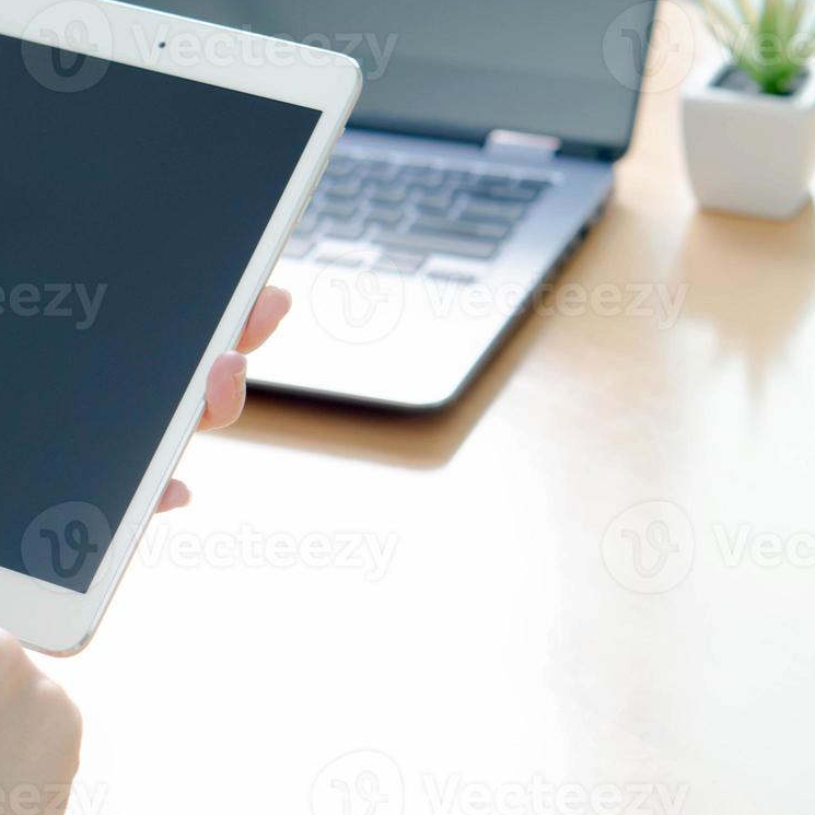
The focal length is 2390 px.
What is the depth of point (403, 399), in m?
0.884
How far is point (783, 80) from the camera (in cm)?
104.0
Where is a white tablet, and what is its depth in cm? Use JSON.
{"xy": [39, 309], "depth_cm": 77.7}
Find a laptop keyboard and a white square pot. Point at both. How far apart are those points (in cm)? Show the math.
Laptop keyboard: pixel (411, 210), depth ≈ 100.8 cm
White square pot: pixel (755, 144), depth ≈ 102.7 cm
Offset across the image ≈ 15.3 cm
Depth offset = 102.7 − 100.8 = 1.9 cm
Straight-line distance = √(offset across the image² + depth offset²) = √(15.3² + 1.9²) = 15.4 cm
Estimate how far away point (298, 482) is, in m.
0.869
